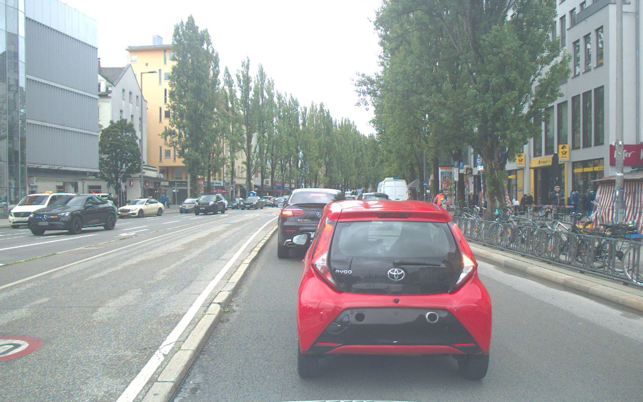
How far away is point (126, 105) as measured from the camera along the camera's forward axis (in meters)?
79.9

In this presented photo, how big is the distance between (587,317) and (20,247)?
16.1 metres

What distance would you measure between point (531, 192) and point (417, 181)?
16894 mm

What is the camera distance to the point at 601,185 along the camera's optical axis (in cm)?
2075

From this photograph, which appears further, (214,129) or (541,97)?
(214,129)

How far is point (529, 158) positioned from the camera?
45.7 metres

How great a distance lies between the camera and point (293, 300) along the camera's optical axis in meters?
7.94

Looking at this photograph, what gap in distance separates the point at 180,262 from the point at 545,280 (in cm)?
725

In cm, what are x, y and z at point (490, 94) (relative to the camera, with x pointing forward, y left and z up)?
(2914, -903, 542)

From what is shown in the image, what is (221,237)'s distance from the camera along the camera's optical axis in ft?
59.4

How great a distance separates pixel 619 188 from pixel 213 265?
46.7 feet

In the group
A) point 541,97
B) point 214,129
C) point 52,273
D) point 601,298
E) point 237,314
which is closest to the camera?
point 237,314

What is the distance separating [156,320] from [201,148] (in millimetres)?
70972

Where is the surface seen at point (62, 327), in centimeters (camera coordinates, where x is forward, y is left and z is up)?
(605, 284, -132)

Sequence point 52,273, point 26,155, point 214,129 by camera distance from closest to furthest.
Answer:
point 52,273 → point 26,155 → point 214,129

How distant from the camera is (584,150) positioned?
36.4 metres

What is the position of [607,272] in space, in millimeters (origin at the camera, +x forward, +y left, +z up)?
(9804, -5135, -1225)

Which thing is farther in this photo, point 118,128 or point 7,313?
point 118,128

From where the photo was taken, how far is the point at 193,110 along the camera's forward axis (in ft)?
240

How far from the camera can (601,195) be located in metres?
20.5

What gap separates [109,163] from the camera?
227 ft

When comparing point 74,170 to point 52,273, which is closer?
point 52,273

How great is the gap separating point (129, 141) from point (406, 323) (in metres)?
71.6
